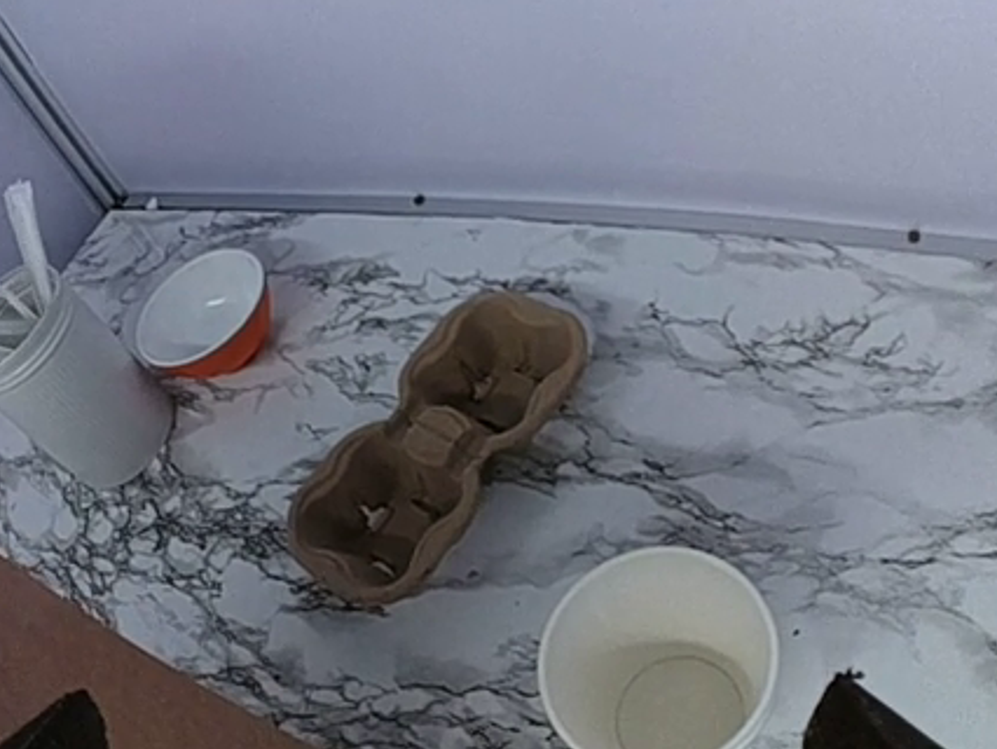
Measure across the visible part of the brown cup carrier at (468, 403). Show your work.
Real span ~ 21.4 cm
Endpoints: (323, 584), (548, 305)
Span in pixels = sqrt((548 - 323)**2 + (584 - 305)**2) = 358 px
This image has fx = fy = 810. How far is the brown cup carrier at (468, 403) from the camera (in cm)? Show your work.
Distance = focal length * real span / span in pixels = 810 * 21.4 / 358 = 48.4 cm
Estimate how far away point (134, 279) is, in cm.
76.6
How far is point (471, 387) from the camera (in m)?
0.522
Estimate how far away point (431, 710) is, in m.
0.408
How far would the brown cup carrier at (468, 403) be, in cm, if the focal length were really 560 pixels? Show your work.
Distance = focal length * real span / span in pixels = 560 * 21.4 / 358 = 33.5 cm
